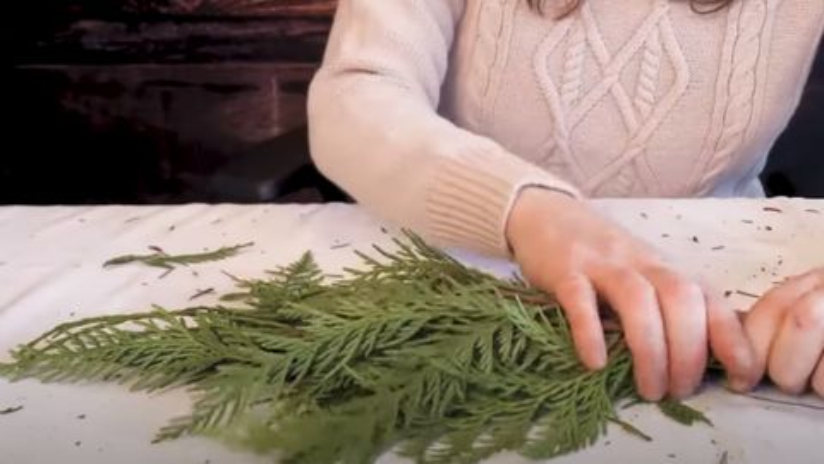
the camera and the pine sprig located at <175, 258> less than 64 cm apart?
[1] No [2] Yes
[1] No

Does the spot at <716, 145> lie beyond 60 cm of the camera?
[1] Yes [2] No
[1] Yes

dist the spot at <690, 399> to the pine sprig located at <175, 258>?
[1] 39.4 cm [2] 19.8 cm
[1] 39.4 cm

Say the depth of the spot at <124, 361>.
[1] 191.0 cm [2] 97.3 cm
[2] 97.3 cm

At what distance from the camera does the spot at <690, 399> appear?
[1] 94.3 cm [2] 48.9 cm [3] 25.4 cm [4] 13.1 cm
[1] 94.3 cm

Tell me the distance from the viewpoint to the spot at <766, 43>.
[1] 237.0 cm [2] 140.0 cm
[2] 140.0 cm

